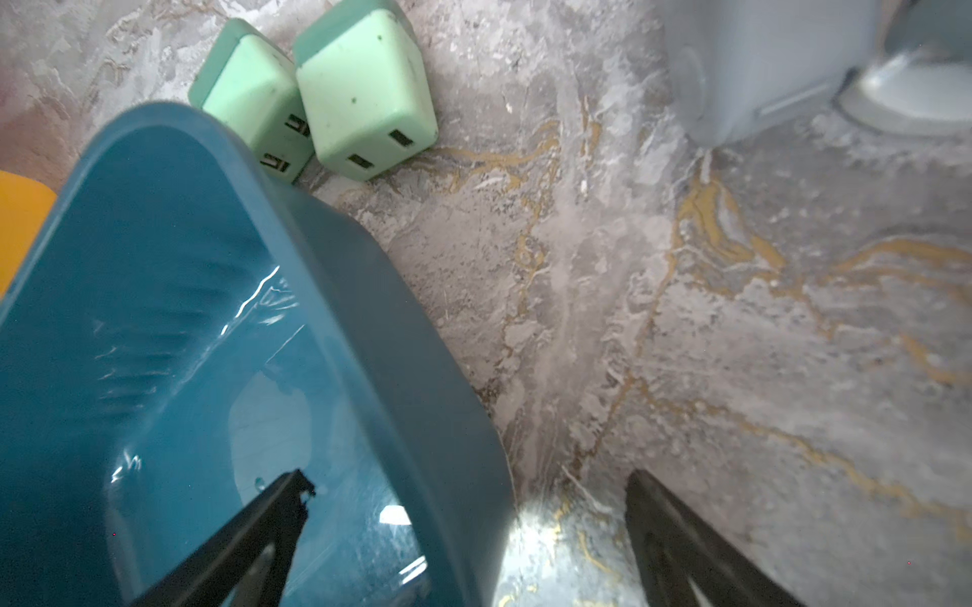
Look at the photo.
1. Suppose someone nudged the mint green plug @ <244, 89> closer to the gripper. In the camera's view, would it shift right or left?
Right.
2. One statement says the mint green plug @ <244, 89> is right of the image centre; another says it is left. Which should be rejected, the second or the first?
The first.
